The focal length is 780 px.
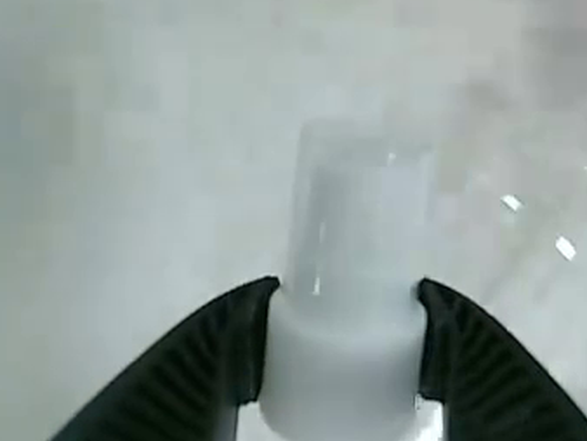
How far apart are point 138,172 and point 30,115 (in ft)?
0.092

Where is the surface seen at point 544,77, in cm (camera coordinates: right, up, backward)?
(6.3, 3.6, -19.2)

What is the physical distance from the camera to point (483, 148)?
197mm

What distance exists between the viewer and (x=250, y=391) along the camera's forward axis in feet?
0.411

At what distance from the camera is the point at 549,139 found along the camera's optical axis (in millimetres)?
196

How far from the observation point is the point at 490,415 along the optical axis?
10.1 cm

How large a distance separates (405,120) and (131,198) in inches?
2.83

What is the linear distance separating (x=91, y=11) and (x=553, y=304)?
0.452 ft

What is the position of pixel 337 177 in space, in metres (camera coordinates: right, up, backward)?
(0.007, 0.007, -0.121)

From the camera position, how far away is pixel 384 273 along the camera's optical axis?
122mm

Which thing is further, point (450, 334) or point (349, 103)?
point (349, 103)

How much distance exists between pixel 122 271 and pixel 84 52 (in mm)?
55

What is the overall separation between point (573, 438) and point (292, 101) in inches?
4.72

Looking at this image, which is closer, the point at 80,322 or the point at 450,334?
the point at 450,334

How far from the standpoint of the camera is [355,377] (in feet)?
0.402

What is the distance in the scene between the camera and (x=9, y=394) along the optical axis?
8.55 inches

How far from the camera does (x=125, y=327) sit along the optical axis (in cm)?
21.1

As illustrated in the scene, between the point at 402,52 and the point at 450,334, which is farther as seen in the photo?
the point at 402,52

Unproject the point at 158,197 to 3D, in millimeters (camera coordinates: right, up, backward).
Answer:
(-34, 6, -201)

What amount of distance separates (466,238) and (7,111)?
0.385ft

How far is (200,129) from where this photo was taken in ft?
0.644
